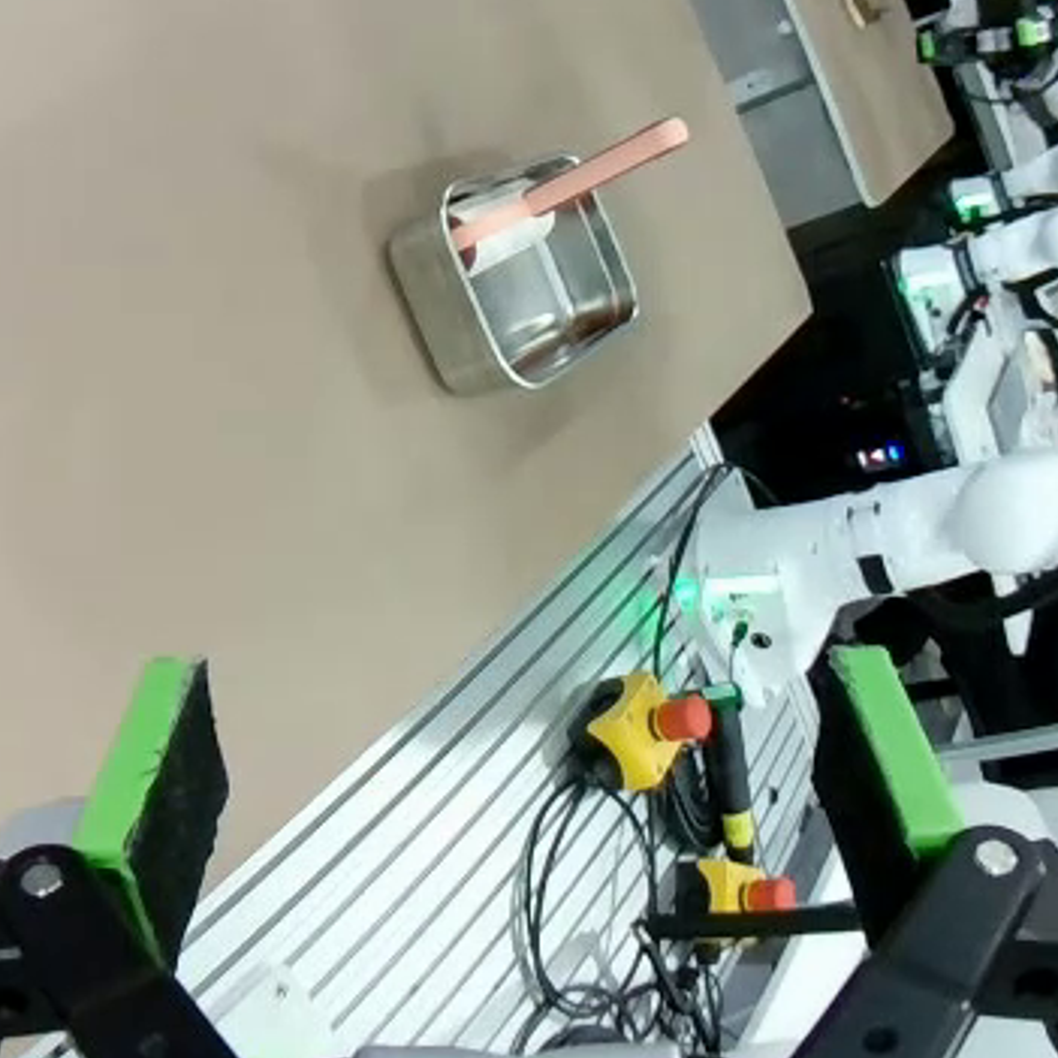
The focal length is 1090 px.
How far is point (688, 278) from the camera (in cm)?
95.6
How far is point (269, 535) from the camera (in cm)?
51.7
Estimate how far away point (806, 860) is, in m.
1.210
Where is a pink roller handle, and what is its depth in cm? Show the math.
Position in the image: (664, 137)
Edge pixels: (452, 243), (686, 125)
Apparent size = √((686 − 452)² + (243 − 125)²) = 262 px
Actual size ≈ 14.9 cm
Distance = focal length × actual size ÷ apparent size = 1090 × 14.9 ÷ 262 = 62.0 cm
